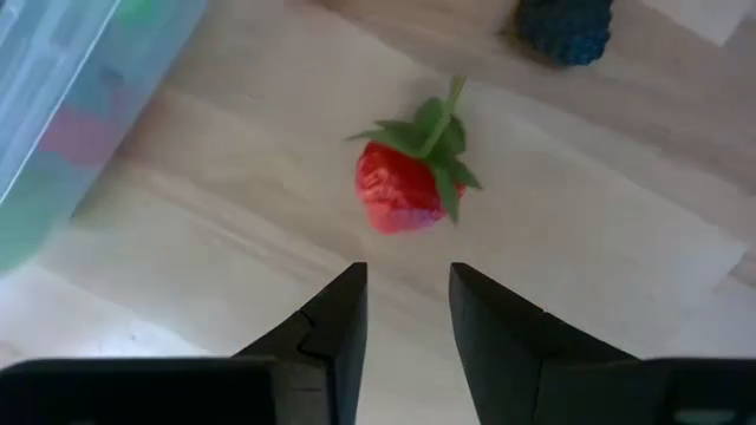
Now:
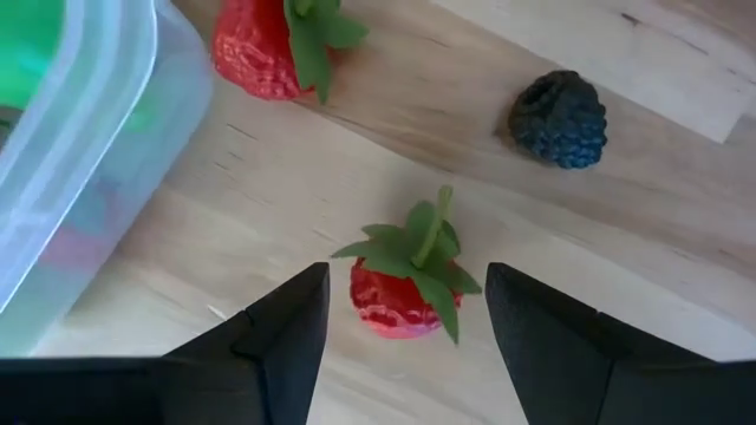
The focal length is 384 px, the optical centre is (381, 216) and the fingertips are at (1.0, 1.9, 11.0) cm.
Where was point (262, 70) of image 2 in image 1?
out of view
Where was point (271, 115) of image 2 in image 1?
[279, 10]
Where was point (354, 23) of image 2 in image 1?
out of view
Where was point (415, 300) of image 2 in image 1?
[421, 183]
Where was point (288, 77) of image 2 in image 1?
out of view
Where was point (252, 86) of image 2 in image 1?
out of view
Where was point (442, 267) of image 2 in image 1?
[447, 160]
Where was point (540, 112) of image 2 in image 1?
[547, 1]
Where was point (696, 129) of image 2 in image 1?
[698, 30]
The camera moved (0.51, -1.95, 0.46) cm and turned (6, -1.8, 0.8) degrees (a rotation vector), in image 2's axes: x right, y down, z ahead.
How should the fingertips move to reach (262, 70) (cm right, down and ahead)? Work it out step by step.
In image 1: out of view, so can't triangulate
Estimated depth ≈ 9.6 cm
Right of the camera = (x − centre x) × depth ÷ focal length = (262 − 381) × 9.6 ÷ 384 = -3.0 cm
Down from the camera = (y − centre y) × depth ÷ focal length = (70 − 216) × 9.6 ÷ 384 = -3.6 cm
From the fingertips = (right, down, depth) − fingertips = (-3.0, -3.6, 9.6) − (1.0, 1.9, 11.0) = (-4.0, -5.5, -1.4) cm
Would the fingertips close on that exact spot? no
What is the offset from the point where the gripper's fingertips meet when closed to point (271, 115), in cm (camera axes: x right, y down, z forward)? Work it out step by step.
In image 1: (279, 10)
Lens distortion: small
Without the rotation = (279, 10) rotated by (-6, 1.8, -0.8) degrees = (294, 62)
Parallax in y = 62 − 115 = -53 px
Pixels from centre = 62 − 216 = -154 px
Depth = (focal length × move down − pixels from centre × move ahead) ÷ parallax = (384 × (-1.95) − (-154) × 0.46) ÷ (-53) = (-748.8 − (-70.84)) ÷ (-53) = -677.96 ÷ (-53) = 12.8 cm
Right of the camera = (x − centre x) × depth ÷ focal length = (271 − 381) × 12.8 ÷ 384 = -3.7 cm
Down from the camera = (y − centre y) × depth ÷ focal length = (115 − 216) × 12.8 ÷ 384 = -3.4 cm
From the fingertips = (right, down, depth) − fingertips = (-3.7, -3.4, 12.8) − (1.0, 1.9, 11.0) = (-4.7, -5.3, 1.8) cm
Would the fingertips close on that exact spot? no
